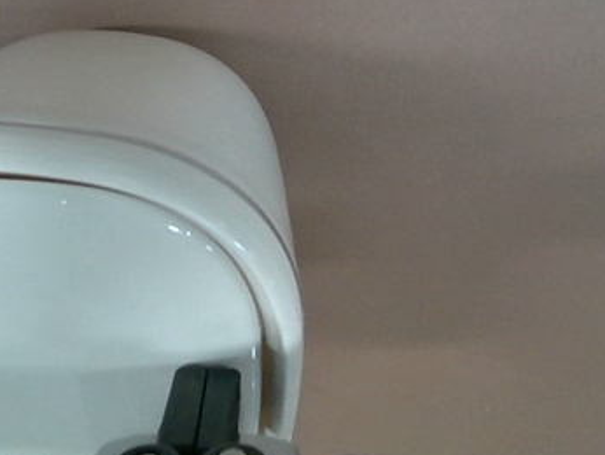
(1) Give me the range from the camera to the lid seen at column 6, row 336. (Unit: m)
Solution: 0.144 meters
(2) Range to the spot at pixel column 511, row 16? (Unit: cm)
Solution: 25.5 centimeters
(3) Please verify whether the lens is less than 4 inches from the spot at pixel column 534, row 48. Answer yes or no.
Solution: no
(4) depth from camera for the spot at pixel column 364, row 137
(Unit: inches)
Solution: 10.8 inches
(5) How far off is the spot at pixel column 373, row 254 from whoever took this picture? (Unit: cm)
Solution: 30.1 centimeters
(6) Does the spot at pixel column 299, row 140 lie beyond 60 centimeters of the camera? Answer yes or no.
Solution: no
